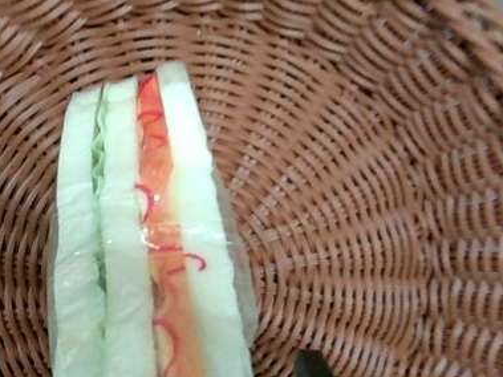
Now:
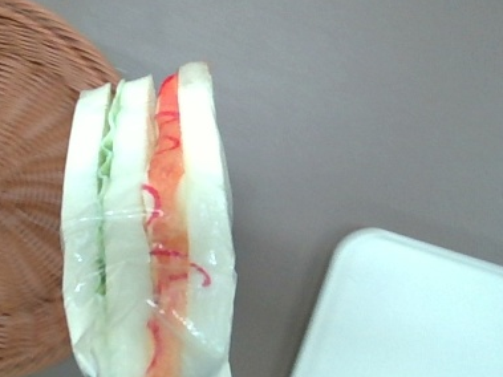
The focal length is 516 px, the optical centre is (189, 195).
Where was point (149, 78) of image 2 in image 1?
moved
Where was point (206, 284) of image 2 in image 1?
moved
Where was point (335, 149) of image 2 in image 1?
out of view
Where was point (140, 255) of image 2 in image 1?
moved
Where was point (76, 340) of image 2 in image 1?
moved
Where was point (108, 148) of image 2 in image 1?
moved
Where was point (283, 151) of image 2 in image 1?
out of view
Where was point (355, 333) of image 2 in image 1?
out of view
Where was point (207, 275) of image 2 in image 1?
moved
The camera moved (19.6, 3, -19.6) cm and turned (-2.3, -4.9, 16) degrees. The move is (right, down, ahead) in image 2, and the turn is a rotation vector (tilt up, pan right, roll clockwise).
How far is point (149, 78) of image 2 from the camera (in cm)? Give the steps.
In image 1: it moved, so can't triangulate
Depth ≈ 19.3 cm
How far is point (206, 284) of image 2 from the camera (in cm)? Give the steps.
In image 1: it moved, so can't triangulate
Depth ≈ 13.9 cm
